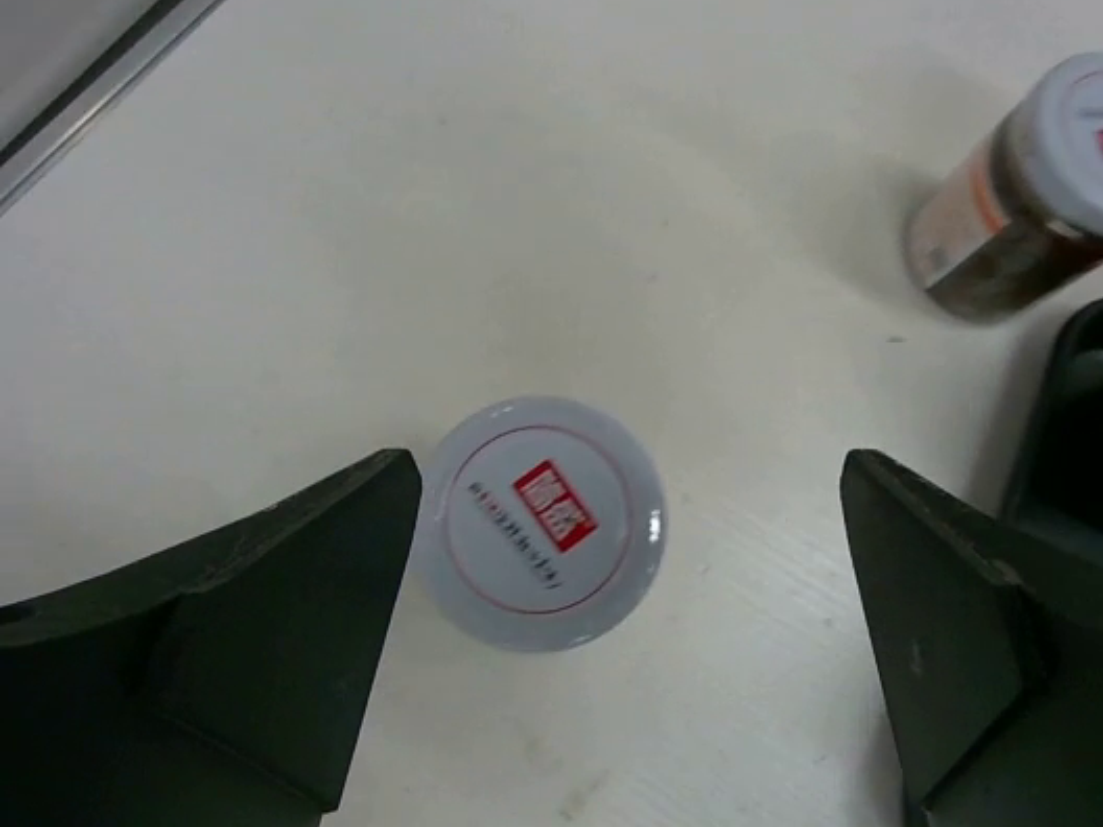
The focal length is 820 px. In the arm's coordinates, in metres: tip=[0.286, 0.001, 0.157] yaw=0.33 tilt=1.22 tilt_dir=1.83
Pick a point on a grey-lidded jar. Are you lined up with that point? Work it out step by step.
Grey-lidded jar: at (1097, 159)
Where the gripper would land if it went straight down: (594, 515)
Offset right in the image ≈ 0.151 m
Offset up in the image ≈ 0.110 m
Image right, in the arm's axes = (cos(yaw), sin(yaw)) = (cos(0.33), sin(0.33)) = (0.946, 0.324)
Image up, in the arm's axes = (-sin(yaw), cos(yaw)) = (-0.324, 0.946)
Move = offset right * image right + offset up * image up = 0.151 * (0.946, 0.324) + 0.110 * (-0.324, 0.946) = (0.107, 0.153) m
New position = tip + move = (0.286, 0.001) + (0.107, 0.153) = (0.393, 0.154) m
Length of the move = sqrt(0.107^2 + 0.153^2) = 0.187 m
Lined up (within 0.02 m)? 0.187 >= 0.02, so no
